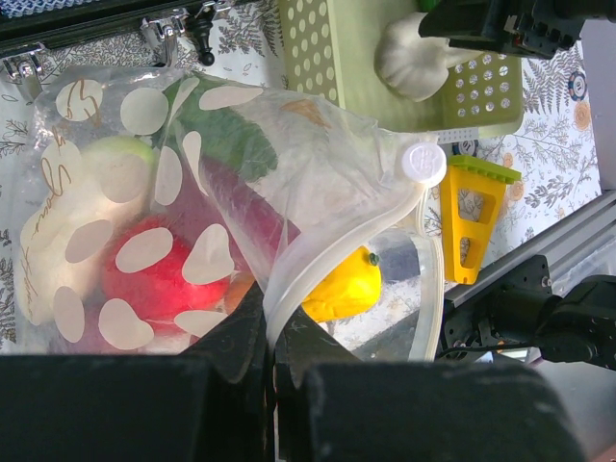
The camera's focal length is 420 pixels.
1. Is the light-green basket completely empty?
No, there is at least a white, bulb-shaped item in it.
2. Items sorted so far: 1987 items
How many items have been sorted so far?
1987 items
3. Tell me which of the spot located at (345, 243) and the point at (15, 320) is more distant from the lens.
point at (15, 320)
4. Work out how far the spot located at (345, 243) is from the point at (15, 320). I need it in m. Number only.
0.260
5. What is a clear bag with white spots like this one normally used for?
It is normally used for holding or carrying things while keeping them visible.
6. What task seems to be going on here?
Moving vegetable-like items between a bag and a basket
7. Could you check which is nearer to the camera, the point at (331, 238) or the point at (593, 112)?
point at (331, 238)
